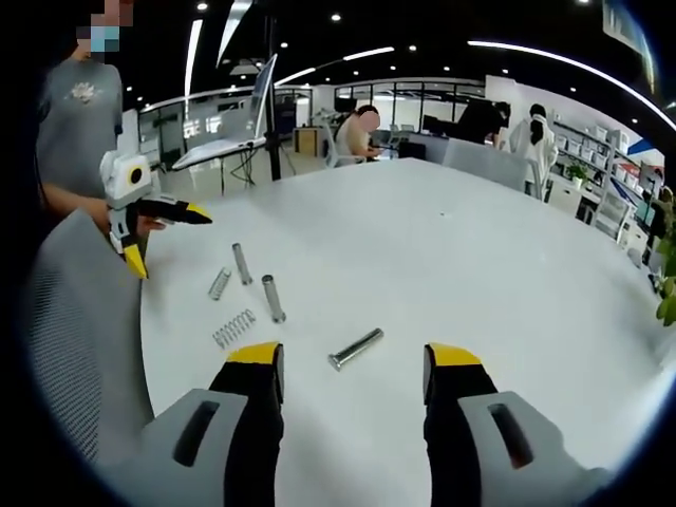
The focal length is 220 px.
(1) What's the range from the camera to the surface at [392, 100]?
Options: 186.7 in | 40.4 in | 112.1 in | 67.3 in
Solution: 186.7 in
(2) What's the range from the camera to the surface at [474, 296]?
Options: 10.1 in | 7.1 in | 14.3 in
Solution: 10.1 in
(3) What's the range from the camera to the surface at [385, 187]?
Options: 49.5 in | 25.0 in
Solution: 25.0 in
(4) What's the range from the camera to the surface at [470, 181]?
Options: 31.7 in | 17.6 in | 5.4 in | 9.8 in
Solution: 31.7 in
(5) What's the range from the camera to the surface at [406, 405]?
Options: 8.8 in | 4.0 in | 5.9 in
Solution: 5.9 in
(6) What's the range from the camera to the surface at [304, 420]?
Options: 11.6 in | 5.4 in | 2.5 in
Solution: 5.4 in
